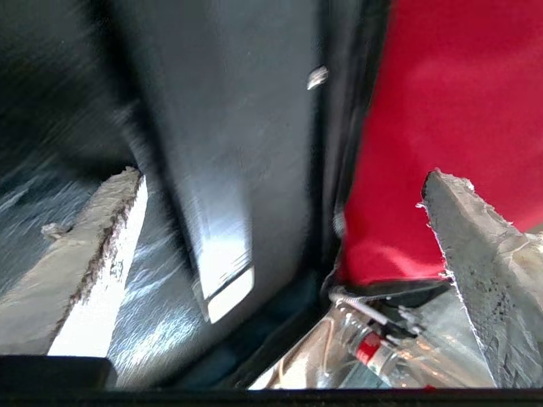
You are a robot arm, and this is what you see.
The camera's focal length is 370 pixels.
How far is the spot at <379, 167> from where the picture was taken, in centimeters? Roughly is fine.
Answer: roughly 22 centimeters
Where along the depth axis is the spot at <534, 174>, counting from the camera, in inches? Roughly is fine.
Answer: roughly 9 inches
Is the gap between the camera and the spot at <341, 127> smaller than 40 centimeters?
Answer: yep
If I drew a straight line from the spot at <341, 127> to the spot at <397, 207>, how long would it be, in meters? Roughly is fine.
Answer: roughly 0.07 meters
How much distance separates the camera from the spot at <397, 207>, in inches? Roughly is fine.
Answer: roughly 9 inches
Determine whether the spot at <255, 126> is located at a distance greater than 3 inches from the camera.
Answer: yep
